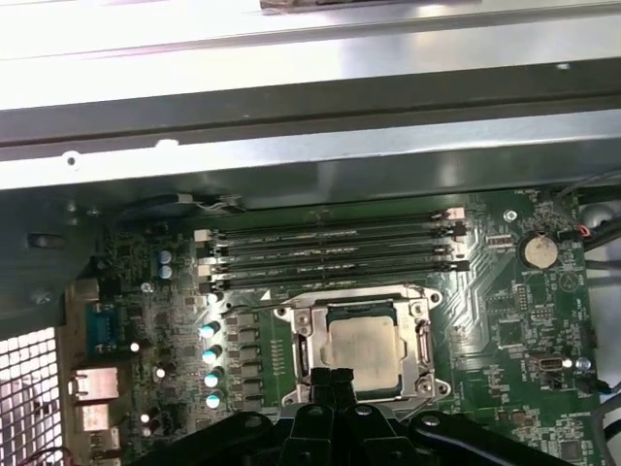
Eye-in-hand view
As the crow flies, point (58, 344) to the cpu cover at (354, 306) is 16.4 centimetres.
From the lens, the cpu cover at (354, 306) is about 23.3 centimetres away.
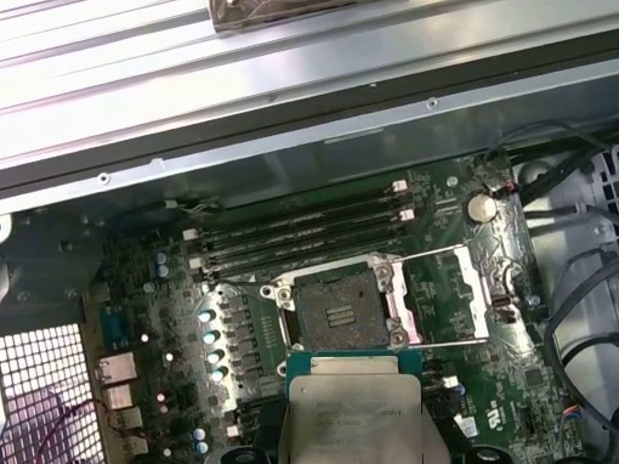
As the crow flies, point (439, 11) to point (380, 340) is 25.6 centimetres.
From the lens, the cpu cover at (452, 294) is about 33.3 centimetres away.
